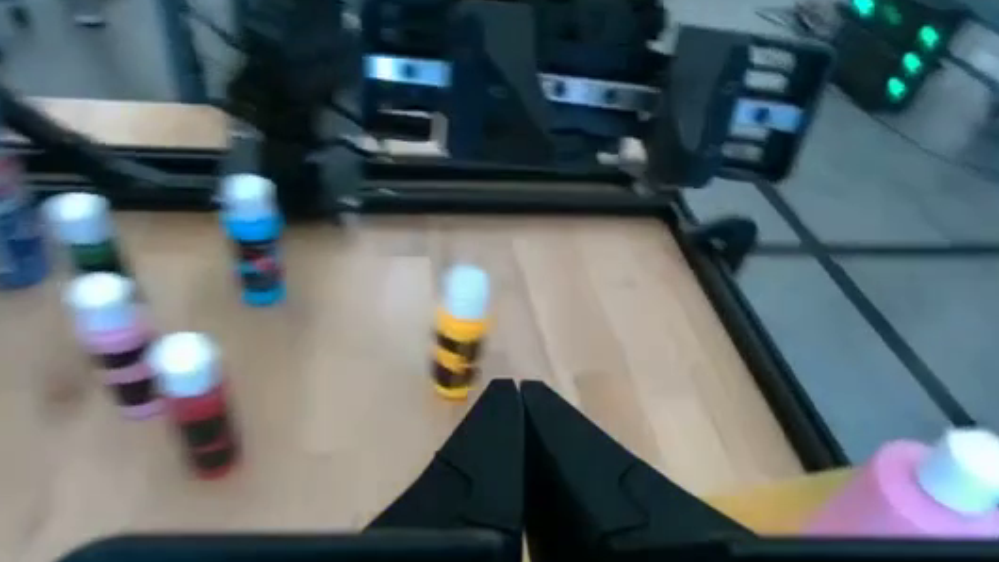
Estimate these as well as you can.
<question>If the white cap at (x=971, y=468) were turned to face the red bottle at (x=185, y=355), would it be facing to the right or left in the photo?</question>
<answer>Left.</answer>
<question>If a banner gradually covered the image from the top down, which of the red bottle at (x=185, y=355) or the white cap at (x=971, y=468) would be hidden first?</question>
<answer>The red bottle.</answer>
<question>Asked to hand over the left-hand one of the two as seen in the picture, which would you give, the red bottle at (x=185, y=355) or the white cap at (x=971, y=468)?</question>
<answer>The red bottle.</answer>
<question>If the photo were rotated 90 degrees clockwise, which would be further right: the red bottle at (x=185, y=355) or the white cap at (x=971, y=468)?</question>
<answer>The red bottle.</answer>
